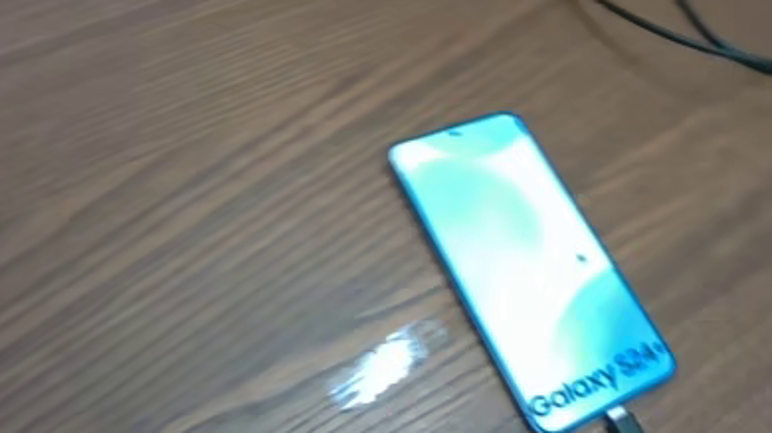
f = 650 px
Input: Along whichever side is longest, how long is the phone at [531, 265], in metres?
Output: 0.154 metres
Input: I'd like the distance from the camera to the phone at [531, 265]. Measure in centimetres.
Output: 29.6 centimetres
